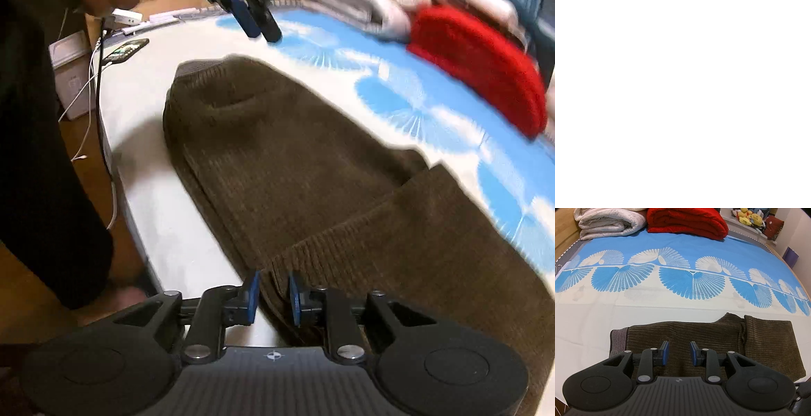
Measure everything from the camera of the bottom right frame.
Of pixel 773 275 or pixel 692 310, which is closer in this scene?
pixel 692 310

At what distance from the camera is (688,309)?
36.2cm

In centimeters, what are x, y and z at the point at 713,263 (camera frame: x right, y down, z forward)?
(16.4, -25.4, 53.1)

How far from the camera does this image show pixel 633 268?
42.7cm

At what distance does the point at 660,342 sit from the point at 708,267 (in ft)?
1.35

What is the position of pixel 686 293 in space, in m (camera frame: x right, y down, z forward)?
(0.023, -0.074, 0.396)

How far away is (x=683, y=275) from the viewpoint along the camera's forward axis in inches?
17.49

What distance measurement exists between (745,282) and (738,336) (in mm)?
325

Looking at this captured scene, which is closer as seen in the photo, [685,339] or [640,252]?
[685,339]

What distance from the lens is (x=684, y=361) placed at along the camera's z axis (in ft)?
0.82

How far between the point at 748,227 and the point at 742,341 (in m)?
1.42

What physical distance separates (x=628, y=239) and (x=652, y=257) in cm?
30.7

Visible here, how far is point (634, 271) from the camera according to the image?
1.368ft

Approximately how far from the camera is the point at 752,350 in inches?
10.78

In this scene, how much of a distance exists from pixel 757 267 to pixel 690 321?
0.66 m

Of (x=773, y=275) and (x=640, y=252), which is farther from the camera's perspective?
(x=773, y=275)

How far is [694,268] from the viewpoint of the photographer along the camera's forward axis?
0.48 metres

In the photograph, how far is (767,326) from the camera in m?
0.30

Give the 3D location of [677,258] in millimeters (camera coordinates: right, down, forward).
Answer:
(-14, -260, 502)

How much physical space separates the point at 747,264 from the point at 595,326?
81.0 centimetres

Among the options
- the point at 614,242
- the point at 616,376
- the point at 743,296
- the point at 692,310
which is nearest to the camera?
the point at 616,376

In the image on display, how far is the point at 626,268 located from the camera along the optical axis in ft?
1.39

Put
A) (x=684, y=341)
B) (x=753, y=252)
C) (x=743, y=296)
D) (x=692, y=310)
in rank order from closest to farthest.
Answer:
(x=684, y=341) < (x=692, y=310) < (x=743, y=296) < (x=753, y=252)
